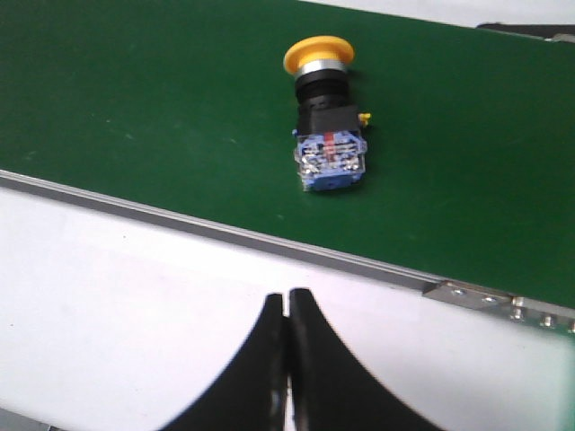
1. The surface at (464, 119) or the surface at (338, 291): which one is farther away from the camera?
The surface at (338, 291)
2. Is the surface at (166, 211) nearer the camera than the surface at (117, 337), or is it the reverse?
The surface at (166, 211)
3. Give me the range from the camera to the surface at (344, 76). I need it in inches.
9.8 inches
4. How far off is the surface at (541, 263) from whoever took this picture (inches)?
9.1 inches
5. Tell me the distance from the viewpoint to the surface at (67, 361). I need it in inches.
12.1 inches
6. Could you work out the distance between the surface at (67, 361) and the surface at (166, 211) (inches)?
5.6 inches
